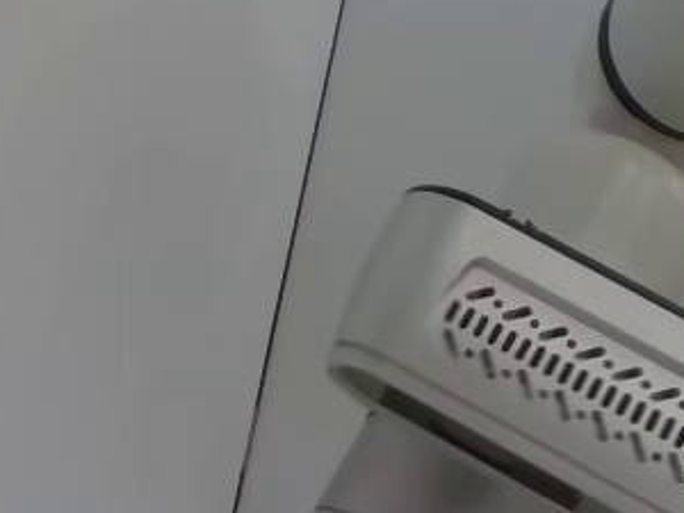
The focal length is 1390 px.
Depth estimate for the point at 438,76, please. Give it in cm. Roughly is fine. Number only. 93
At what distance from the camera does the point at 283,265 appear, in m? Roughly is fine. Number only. 0.94
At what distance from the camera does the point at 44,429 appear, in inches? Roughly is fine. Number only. 28
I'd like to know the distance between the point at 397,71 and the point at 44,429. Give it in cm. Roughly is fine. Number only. 36
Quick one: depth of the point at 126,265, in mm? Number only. 763
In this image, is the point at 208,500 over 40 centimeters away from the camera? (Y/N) Y
